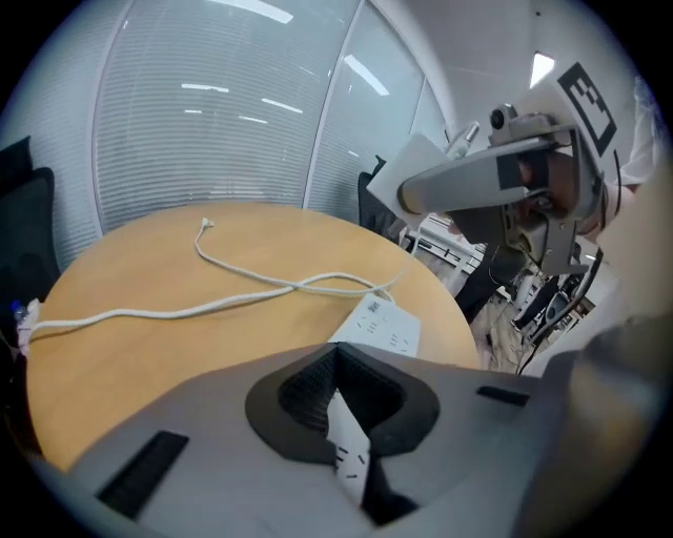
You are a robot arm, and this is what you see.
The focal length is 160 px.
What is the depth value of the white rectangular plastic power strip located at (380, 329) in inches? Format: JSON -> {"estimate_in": 6.9}
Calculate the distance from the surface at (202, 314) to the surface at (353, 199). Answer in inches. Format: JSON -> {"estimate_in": 50.5}
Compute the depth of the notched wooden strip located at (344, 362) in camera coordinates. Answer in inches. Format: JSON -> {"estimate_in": null}
